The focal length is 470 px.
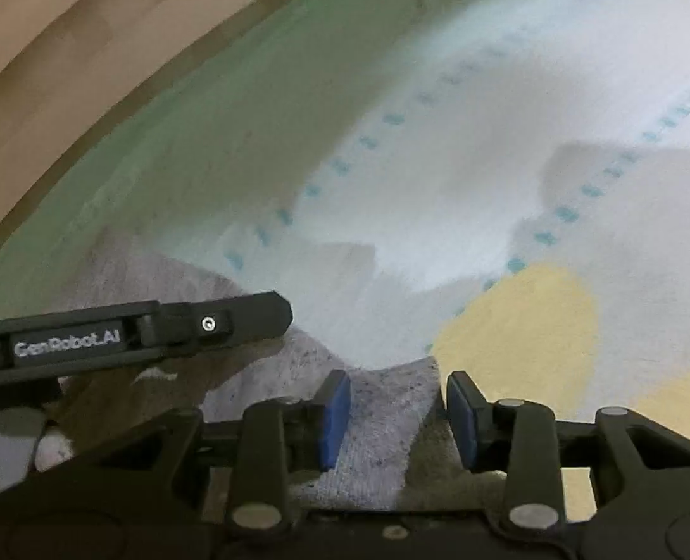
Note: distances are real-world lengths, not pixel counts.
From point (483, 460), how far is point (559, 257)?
4.95 inches

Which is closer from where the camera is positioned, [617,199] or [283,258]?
[617,199]

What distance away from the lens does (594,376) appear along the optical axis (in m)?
0.153

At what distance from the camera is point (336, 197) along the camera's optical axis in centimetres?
28.4

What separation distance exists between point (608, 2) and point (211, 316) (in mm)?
371

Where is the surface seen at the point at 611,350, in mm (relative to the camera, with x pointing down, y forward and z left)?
(27, 155, -99)

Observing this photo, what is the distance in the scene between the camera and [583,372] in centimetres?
15.5

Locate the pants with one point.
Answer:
[385, 420]

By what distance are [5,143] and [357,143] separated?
49.5 centimetres

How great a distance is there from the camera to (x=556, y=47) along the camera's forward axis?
278 millimetres

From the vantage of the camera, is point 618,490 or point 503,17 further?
point 503,17

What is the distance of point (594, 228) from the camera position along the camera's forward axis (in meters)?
0.187

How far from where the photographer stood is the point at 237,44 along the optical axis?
0.554 meters

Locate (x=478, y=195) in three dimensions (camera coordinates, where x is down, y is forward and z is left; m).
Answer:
(-0.043, 0.231, -0.068)

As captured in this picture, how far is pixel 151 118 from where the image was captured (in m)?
0.546

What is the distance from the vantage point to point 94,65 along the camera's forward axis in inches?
19.01

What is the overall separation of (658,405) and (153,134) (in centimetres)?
55.9

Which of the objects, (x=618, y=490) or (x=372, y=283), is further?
(x=372, y=283)
